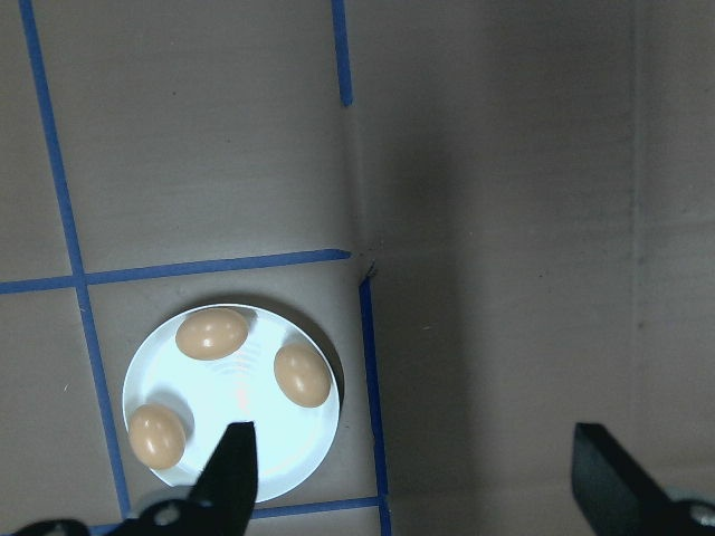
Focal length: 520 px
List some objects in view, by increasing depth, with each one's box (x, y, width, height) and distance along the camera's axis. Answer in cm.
- brown egg: [175, 307, 73, 54]; 40.7 cm
- brown egg: [274, 344, 57, 64]; 41.4 cm
- brown egg: [128, 404, 57, 65]; 42.3 cm
- white plate: [123, 304, 217, 197]; 45.8 cm

